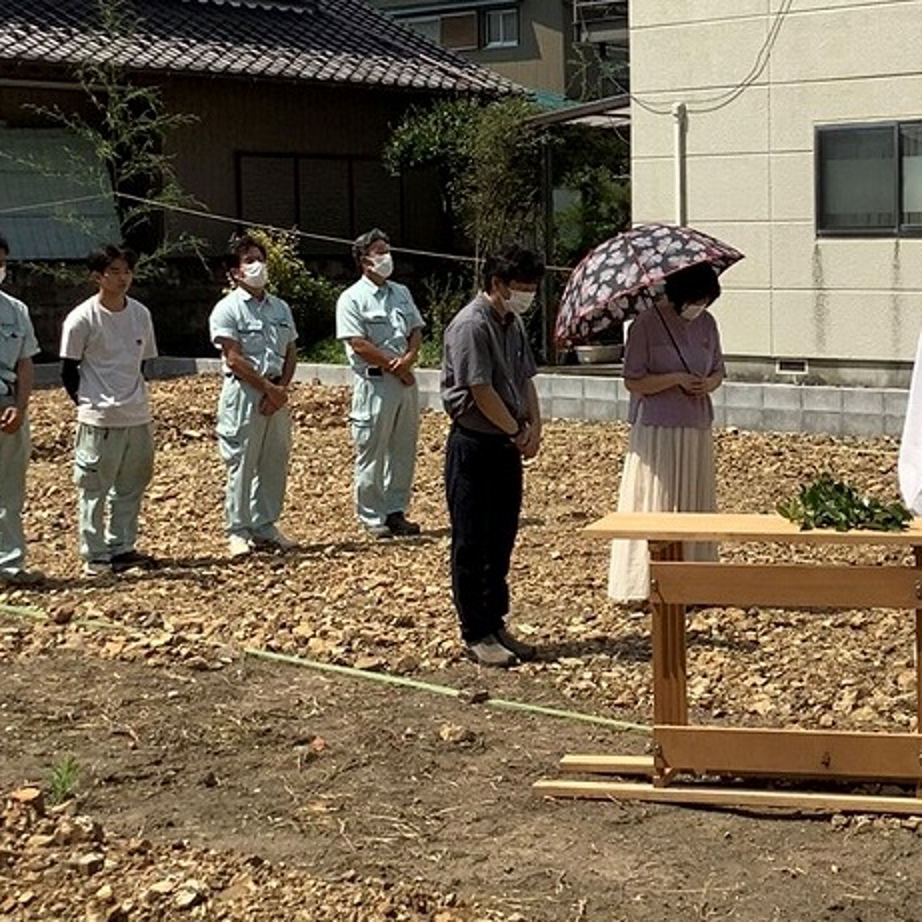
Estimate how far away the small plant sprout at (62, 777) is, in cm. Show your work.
Edge pixels: (62, 757), (62, 803)
Physical span ≈ 14.0 cm
Span in pixels = 803 - 757 = 46 px
Focal length ≈ 1930 px
Distance from the camera = focal length * physical span / span in pixels = 1930 * 14.0 / 46 = 587.4 cm
